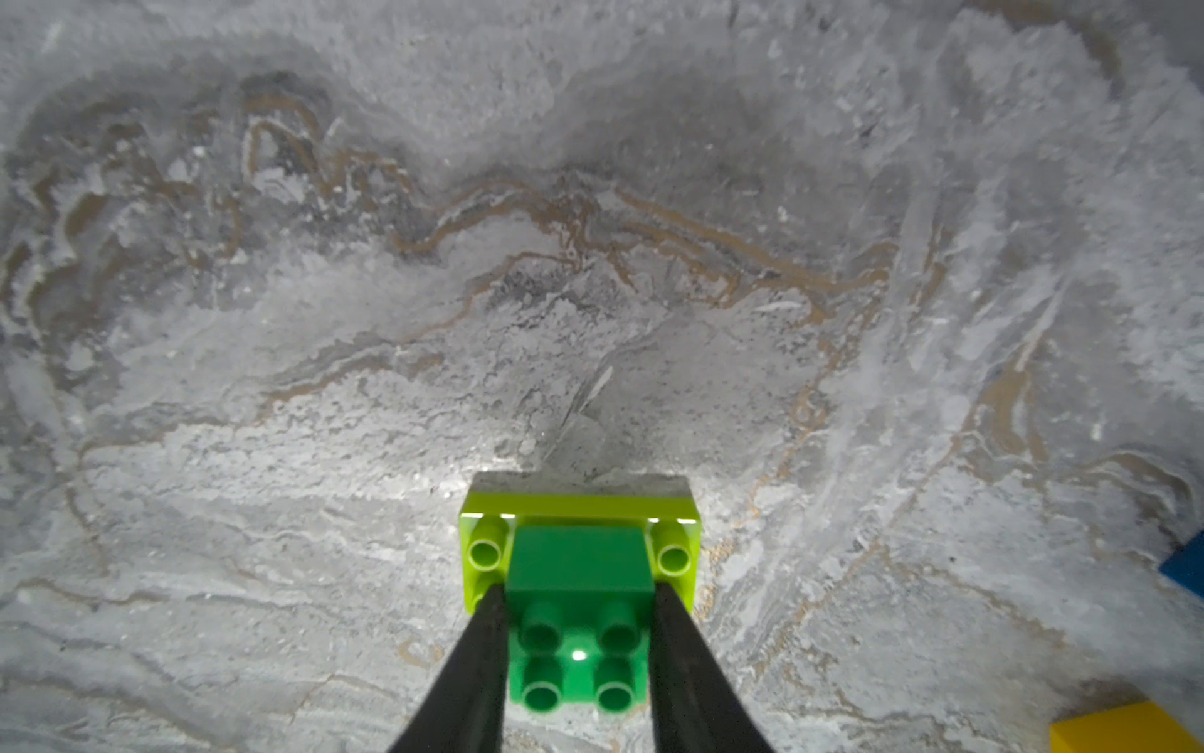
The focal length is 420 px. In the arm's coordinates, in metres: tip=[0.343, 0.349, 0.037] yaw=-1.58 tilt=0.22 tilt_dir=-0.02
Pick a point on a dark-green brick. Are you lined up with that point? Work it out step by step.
Dark-green brick: pixel (579, 559)
Spot straight below the gripper: (586, 609)
Error right in the picture ≈ -0.002 m
Error up in the picture ≈ 0.012 m
Picture right, in the arm's axes = (cos(yaw), sin(yaw)) = (cos(-1.58), sin(-1.58)) = (-0.009, -1.000)
Picture up, in the arm's axes = (-sin(yaw), cos(yaw)) = (1.000, -0.009)
Move = error right × picture right + error up × picture up = -0.002 × (-0.009, -1.000) + 0.012 × (1.000, -0.009) = (0.012, 0.002) m
New position = tip + move = (0.343, 0.349) + (0.012, 0.002) = (0.355, 0.351) m
Length of the move = √(0.012² + 0.002²) = 0.012 m
Lined up (within 0.02 m)? 0.012 < 0.02, so yes
